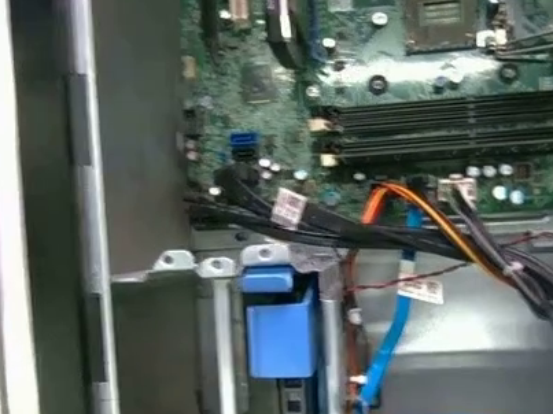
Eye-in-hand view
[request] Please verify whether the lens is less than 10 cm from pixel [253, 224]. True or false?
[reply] false
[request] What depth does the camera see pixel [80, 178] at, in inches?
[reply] roughly 7.7 in
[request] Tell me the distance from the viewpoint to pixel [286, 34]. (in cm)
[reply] roughly 27.5 cm
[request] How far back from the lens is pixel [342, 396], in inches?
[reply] roughly 8.0 in
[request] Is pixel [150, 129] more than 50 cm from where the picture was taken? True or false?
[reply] false
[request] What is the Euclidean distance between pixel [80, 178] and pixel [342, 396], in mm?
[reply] roughly 125 mm
